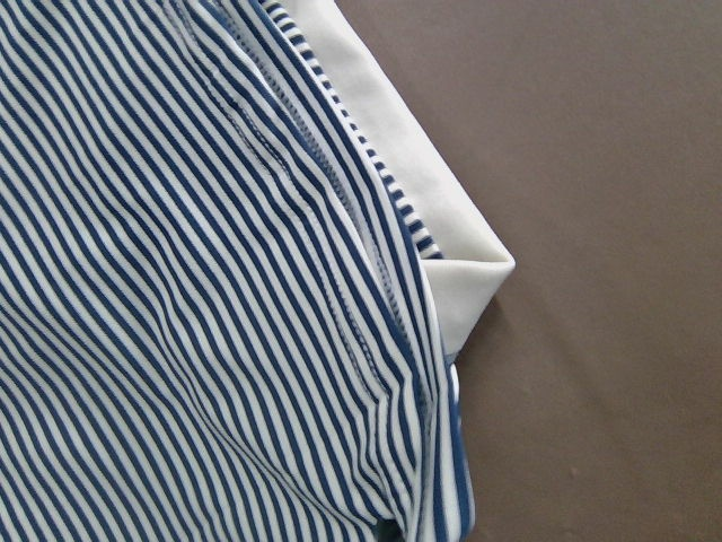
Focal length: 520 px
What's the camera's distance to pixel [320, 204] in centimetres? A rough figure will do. About 20 centimetres
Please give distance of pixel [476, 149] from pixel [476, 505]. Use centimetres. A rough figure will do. About 14 centimetres
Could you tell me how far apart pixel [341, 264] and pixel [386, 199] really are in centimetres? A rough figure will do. About 3 centimetres
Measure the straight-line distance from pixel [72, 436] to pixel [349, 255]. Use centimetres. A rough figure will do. About 14 centimetres
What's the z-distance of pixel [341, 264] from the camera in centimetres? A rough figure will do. About 20 centimetres
